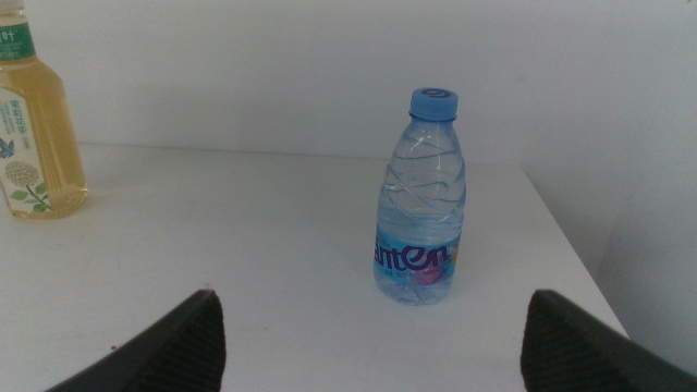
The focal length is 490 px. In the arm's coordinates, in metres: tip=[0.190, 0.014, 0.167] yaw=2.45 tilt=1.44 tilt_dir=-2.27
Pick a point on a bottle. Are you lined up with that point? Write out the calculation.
Bottle: at (422, 192)
Where the gripper would land, going straight down: below the image
Gap right in the image ≈ 0.050 m
Gap up in the image ≈ 0.220 m
Image right, in the arm's axes = (cos(yaw), sin(yaw)) = (cos(2.45), sin(2.45)) = (-0.770, 0.638)
Image up, in the arm's axes = (-sin(yaw), cos(yaw)) = (-0.638, -0.770)
Move = gap right × image right + gap up × image up = 0.050 × (-0.770, 0.638) + 0.220 × (-0.638, -0.770) = (-0.179, -0.137) m
Goal = tip + move = (0.190, 0.014) + (-0.179, -0.137) = (0.011, -0.123) m
Length of the move = √((-0.179)² + (-0.137)²) = 0.225 m
Lined up (within 0.02 m)? 0.225 ≥ 0.02, so no
